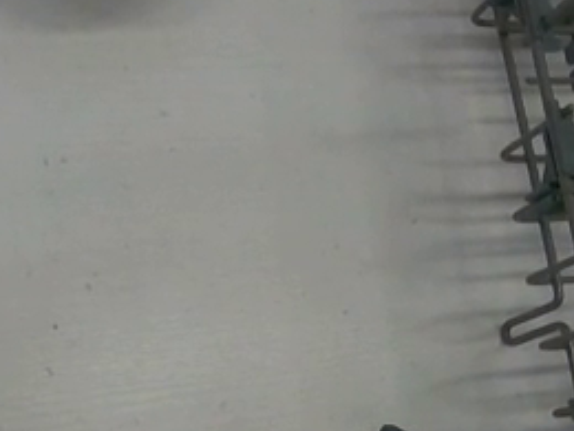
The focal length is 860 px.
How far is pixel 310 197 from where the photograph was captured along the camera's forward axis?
0.416 m

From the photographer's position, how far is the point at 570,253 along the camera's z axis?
45.1 centimetres

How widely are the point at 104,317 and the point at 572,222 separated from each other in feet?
0.633

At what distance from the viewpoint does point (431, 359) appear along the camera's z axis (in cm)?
41.0

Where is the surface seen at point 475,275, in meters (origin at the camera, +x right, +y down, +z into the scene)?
(0.089, 0.030, 0.433)

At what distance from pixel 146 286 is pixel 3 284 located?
6.2 cm

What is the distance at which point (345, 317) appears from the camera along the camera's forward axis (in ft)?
1.319

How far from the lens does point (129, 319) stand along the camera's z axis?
36.7 cm

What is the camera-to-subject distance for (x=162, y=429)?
35.5 cm

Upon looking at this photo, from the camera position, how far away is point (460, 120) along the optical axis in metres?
0.459

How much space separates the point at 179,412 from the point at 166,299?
5.0 cm

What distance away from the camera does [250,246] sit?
39.7 cm

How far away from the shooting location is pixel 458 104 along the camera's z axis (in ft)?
1.514

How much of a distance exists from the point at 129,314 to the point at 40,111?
0.328 ft

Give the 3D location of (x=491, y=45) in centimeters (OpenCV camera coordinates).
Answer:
(10.2, -8.5, 48.1)

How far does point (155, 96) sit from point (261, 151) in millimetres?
56

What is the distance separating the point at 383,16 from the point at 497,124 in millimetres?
79

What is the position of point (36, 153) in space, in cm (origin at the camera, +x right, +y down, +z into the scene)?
(-11.1, -2.8, 37.6)
